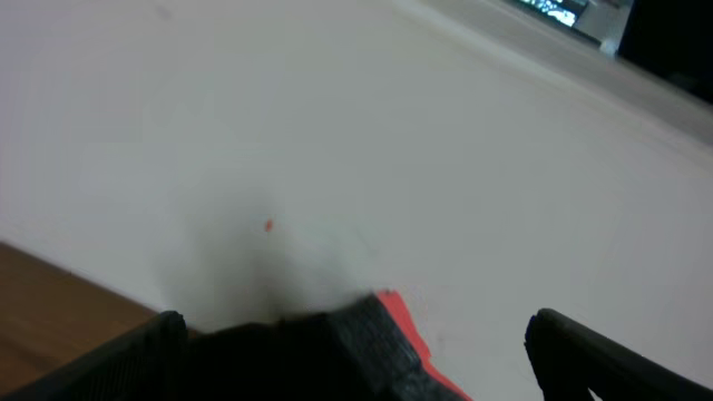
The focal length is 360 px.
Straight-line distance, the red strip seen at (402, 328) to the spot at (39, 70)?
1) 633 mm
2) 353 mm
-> 2
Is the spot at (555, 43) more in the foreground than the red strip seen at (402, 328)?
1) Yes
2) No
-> 1
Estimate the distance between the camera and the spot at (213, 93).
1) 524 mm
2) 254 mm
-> 2
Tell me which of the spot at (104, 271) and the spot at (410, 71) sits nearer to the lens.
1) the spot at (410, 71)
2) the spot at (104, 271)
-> 1
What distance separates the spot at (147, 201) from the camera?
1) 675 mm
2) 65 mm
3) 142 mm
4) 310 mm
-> 4
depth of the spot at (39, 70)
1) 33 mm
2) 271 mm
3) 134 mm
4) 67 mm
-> 2
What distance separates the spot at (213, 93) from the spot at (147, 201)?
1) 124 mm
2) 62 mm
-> 1
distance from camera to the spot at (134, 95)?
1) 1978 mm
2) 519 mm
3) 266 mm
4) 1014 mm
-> 3
